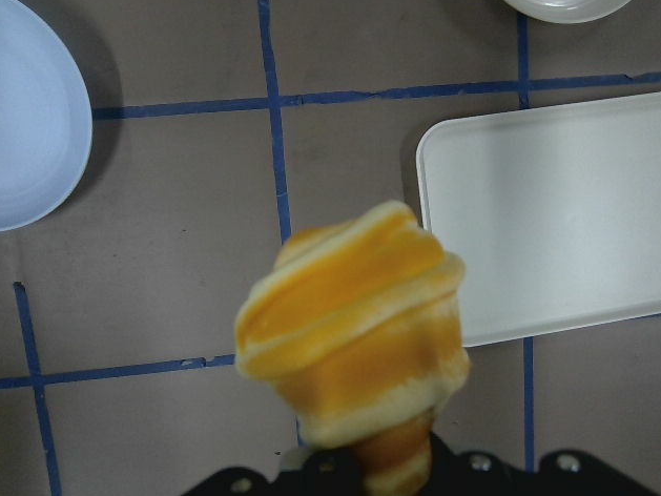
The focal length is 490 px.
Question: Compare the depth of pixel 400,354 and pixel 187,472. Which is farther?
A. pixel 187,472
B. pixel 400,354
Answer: A. pixel 187,472

